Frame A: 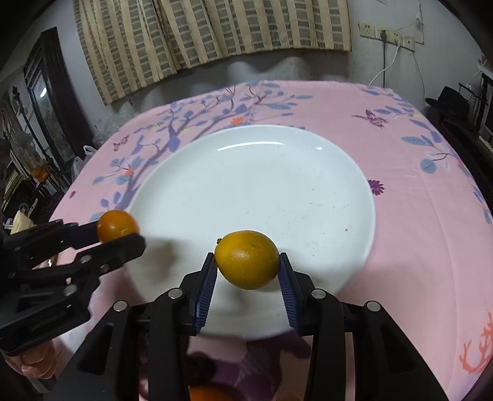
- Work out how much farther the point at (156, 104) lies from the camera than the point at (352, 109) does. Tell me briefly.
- By about 62.7 cm.
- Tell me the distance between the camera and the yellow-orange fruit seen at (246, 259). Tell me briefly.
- 10.2 cm or so.
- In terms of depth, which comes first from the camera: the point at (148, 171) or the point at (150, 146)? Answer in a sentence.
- It's the point at (148, 171).
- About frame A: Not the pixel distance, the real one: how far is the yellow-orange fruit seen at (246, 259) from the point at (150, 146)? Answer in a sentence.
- They're about 36.1 cm apart.
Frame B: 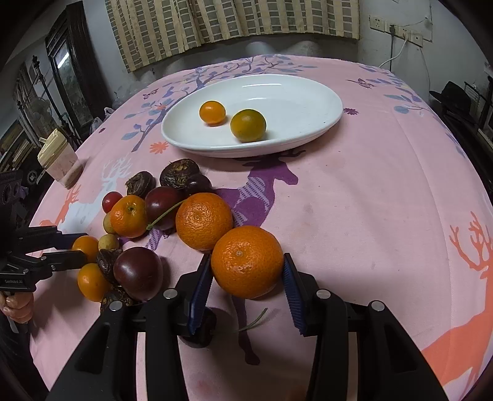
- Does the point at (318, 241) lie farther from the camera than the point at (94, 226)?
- No
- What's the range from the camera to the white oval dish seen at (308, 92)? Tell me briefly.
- Approximately 26.0 cm.
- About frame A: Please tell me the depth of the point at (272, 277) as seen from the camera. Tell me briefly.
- Around 10.7 cm.
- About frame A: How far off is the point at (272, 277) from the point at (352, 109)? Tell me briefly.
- About 37.2 cm apart.
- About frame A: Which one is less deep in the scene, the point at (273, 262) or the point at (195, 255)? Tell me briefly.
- Looks like the point at (273, 262).
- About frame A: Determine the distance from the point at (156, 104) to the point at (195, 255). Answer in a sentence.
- I get 114.4 cm.
